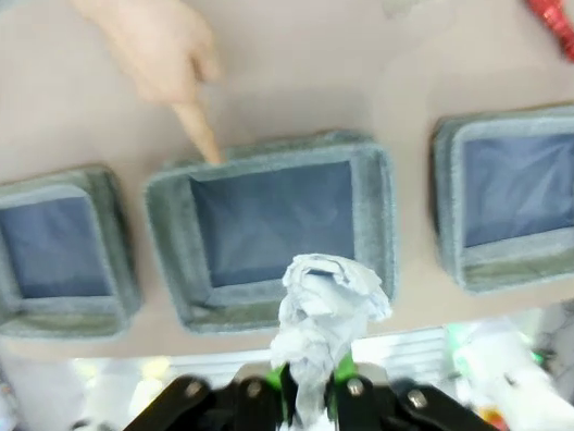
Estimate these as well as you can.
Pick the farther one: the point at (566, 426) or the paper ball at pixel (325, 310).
point at (566, 426)
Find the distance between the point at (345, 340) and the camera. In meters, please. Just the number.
0.123
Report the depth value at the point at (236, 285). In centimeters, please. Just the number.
54.7
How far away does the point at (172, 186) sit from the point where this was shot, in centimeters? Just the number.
49.1
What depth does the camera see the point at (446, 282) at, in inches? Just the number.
21.7
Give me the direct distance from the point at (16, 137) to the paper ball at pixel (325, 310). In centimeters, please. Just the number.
57.0
